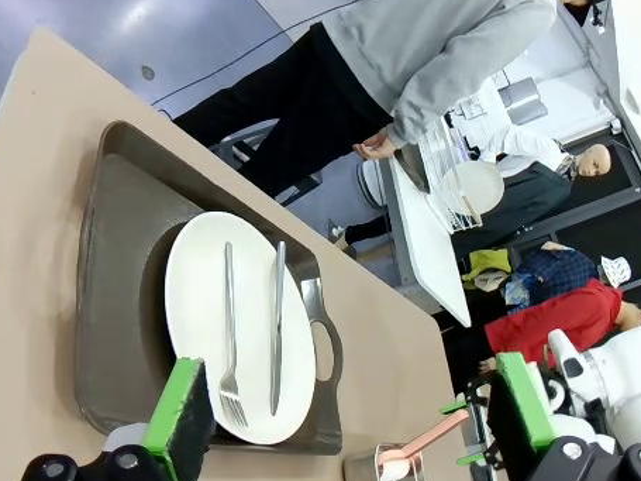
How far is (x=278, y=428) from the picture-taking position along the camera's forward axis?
520 mm

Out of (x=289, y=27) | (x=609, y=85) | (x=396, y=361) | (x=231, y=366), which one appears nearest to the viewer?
(x=231, y=366)

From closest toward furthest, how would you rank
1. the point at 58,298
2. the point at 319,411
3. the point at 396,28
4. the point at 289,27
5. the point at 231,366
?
the point at 58,298
the point at 231,366
the point at 319,411
the point at 396,28
the point at 289,27

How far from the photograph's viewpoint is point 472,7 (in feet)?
3.269

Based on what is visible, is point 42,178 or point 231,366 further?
point 231,366

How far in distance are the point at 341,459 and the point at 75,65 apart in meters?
0.573

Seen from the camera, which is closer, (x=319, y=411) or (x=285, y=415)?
(x=285, y=415)

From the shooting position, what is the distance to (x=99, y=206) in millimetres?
426

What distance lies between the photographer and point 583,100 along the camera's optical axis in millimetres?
3713

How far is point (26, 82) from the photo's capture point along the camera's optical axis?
38.0 cm

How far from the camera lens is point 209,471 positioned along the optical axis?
433 millimetres

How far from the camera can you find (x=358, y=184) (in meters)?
3.454

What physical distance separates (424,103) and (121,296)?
2.756ft

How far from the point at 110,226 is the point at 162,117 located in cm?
17.6

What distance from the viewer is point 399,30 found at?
107.1cm

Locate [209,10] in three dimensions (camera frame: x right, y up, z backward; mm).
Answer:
(-564, 1136, -2334)

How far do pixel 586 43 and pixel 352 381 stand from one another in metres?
3.855

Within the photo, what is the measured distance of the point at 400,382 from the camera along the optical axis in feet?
3.046

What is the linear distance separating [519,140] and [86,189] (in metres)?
2.315

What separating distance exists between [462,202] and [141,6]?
1.574 metres

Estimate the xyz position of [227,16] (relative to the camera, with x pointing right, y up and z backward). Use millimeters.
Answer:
(-501, 1177, -2500)

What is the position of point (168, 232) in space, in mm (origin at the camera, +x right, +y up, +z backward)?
(-153, 8, -499)

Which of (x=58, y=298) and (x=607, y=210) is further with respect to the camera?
(x=607, y=210)
